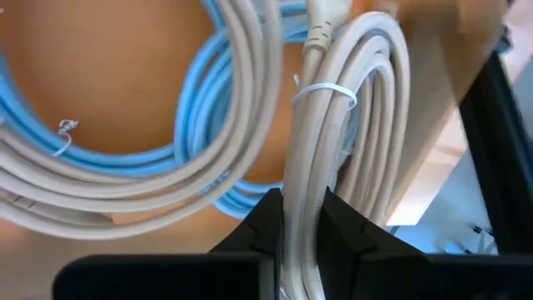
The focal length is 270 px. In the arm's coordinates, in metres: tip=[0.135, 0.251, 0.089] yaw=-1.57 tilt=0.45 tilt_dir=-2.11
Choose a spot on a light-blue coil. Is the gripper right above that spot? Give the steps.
Light-blue coil: pixel (208, 109)
Spot straight below the gripper: (255, 145)
Error right in the image ≈ -0.020 m
Error up in the image ≈ 0.017 m
Image right, in the arm's axes = (cos(yaw), sin(yaw)) = (cos(-1.57), sin(-1.57)) = (0.001, -1.000)
Image up, in the arm's axes = (-sin(yaw), cos(yaw)) = (1.000, 0.001)
Move = error right × image right + error up × image up = -0.020 × (0.001, -1.000) + 0.017 × (1.000, 0.001) = (0.017, 0.020) m
Target = tip + move = (0.135, 0.251) + (0.017, 0.020) = (0.152, 0.271) m
Length of the move = √(0.017² + 0.020²) = 0.026 m
Lined up (within 0.02 m)? 0.026 ≥ 0.02, so no
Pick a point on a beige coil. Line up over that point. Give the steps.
Beige coil: pixel (333, 109)
Spot straight below the gripper: (255, 145)
Error right in the image ≈ 0.010 m
Error up in the image ≈ 0.039 m
Image right, in the arm's axes = (cos(yaw), sin(yaw)) = (cos(-1.57), sin(-1.57)) = (0.001, -1.000)
Image up, in the arm's axes = (-sin(yaw), cos(yaw)) = (1.000, 0.001)
Move = error right × image right + error up × image up = 0.010 × (0.001, -1.000) + 0.039 × (1.000, 0.001) = (0.039, -0.010) m
Target = tip + move = (0.135, 0.251) + (0.039, -0.010) = (0.174, 0.241) m
Length of the move = √(0.039² + (-0.010)²) = 0.040 m
Lined up before moving (within 0.02 m)? 0.040 ≥ 0.02, so no
